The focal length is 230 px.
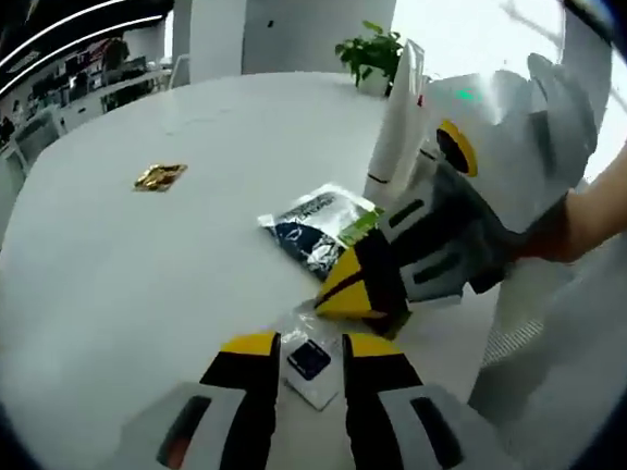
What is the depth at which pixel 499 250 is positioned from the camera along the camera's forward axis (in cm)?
9.0

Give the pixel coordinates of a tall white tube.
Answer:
(396, 132)

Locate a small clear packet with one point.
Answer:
[309,362]

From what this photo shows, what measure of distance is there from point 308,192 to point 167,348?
8.52 inches

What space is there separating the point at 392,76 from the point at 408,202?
97.6 centimetres

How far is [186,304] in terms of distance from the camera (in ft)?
0.500

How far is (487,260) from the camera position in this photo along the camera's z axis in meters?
0.092

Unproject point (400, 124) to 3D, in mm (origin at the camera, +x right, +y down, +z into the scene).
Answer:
(84, -106, 193)

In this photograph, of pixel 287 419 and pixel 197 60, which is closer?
pixel 287 419

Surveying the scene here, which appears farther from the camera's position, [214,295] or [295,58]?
[295,58]

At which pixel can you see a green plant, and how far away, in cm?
(372, 50), 69.9 cm

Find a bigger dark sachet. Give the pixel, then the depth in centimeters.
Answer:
[320, 227], 22.0 centimeters

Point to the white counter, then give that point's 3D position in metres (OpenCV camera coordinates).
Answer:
[119,284], at (-0.172, 0.046, 0.148)

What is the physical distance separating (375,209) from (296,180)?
10.3 centimetres

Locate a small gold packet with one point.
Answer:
(160,175)

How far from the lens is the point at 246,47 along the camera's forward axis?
8.180ft

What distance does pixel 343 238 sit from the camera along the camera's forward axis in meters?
0.214

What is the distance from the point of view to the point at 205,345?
0.134 metres

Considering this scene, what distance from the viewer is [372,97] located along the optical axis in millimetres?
779

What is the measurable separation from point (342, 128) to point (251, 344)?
1.460ft

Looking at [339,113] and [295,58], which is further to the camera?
[295,58]

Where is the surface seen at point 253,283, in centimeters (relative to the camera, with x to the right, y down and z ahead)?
(-4.7, 3.8, 17.5)

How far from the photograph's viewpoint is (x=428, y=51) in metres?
1.531
